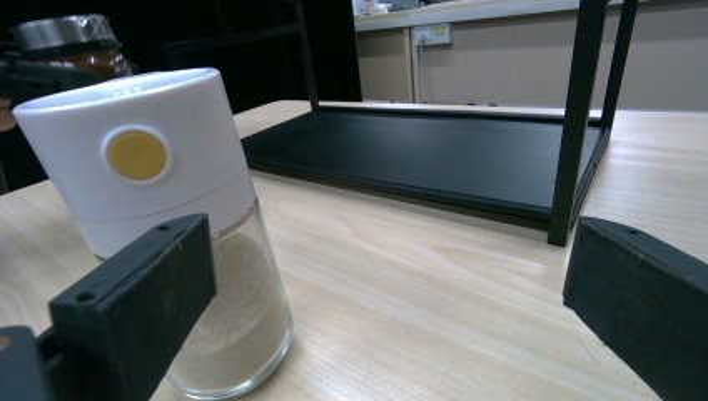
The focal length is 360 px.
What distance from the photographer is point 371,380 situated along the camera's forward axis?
13.7 cm

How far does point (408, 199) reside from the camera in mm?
260

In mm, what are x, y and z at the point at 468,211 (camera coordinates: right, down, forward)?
(74, 7, 235)

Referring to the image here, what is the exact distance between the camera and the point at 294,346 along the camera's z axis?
154 millimetres

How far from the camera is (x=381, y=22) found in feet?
3.898

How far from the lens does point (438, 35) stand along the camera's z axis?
114.1 cm

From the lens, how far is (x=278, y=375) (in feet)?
0.469

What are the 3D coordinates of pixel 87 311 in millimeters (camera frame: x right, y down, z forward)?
(-28, 12, 38)

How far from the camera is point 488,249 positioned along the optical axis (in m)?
0.196

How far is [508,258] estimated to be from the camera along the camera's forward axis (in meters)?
0.187
